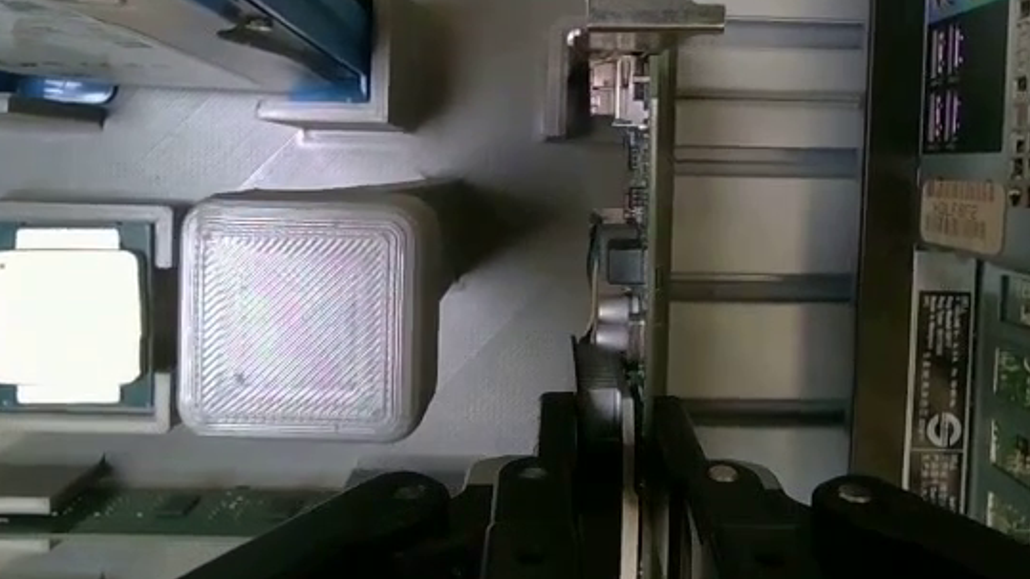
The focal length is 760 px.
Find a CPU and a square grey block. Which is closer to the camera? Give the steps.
CPU: pixel (62, 310), depth ≈ 20.6 cm
Square grey block: pixel (308, 314), depth ≈ 8.5 cm
Depths: 8.5 < 20.6
Answer: square grey block
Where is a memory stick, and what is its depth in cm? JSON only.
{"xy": [136, 507], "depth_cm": 21.0}
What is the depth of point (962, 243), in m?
0.19
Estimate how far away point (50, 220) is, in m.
0.21
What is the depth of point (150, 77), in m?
0.20
